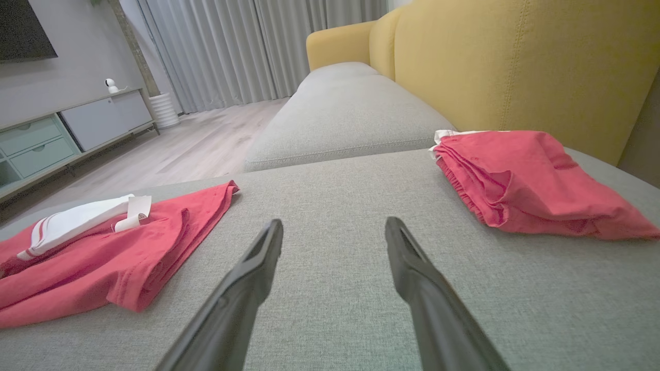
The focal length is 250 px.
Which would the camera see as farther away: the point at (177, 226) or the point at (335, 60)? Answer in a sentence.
Looking at the point at (177, 226) and the point at (335, 60), the one further back is the point at (335, 60).
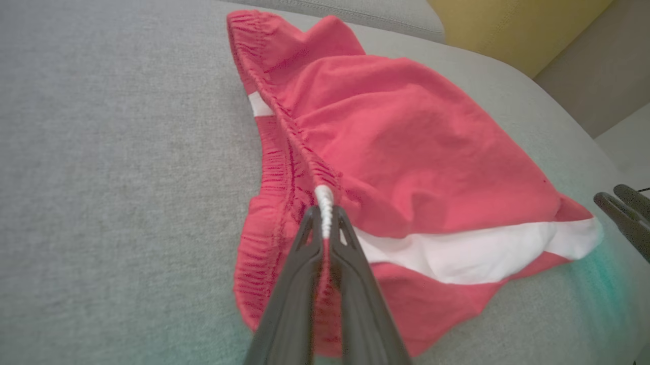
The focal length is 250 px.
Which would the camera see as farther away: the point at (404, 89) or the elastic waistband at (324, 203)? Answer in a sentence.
Looking at the point at (404, 89) and the elastic waistband at (324, 203), the one further back is the point at (404, 89).
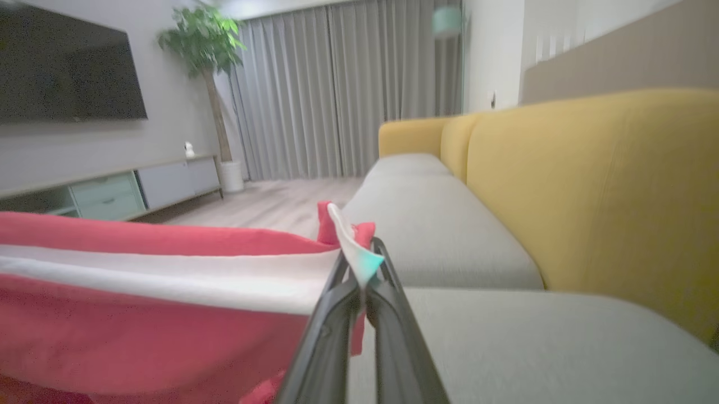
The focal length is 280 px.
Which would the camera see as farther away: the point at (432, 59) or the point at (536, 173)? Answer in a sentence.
Looking at the point at (432, 59) and the point at (536, 173), the one further back is the point at (432, 59).
